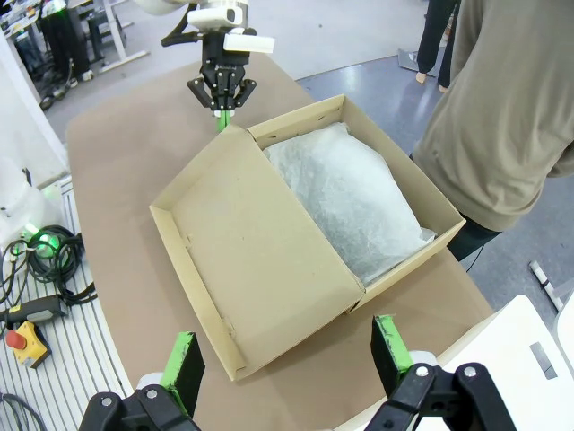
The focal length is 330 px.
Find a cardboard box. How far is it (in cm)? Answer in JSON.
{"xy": [265, 280], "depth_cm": 46.4}
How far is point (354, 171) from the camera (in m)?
0.53
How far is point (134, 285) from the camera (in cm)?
51.7
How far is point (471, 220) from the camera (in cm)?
65.2
